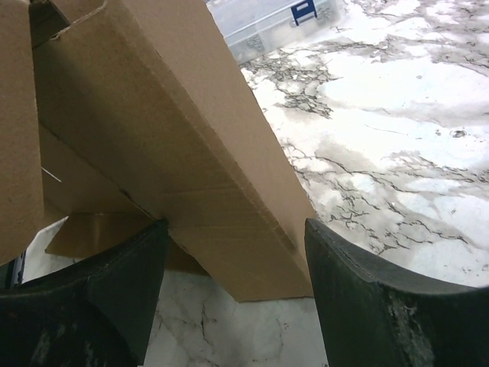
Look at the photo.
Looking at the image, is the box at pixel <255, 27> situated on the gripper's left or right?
Right
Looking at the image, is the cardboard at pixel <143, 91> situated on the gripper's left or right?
Left
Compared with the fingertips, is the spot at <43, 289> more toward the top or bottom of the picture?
Bottom
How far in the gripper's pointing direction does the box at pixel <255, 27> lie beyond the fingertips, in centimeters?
About 31.6 centimeters
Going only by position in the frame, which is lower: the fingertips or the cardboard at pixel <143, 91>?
The fingertips
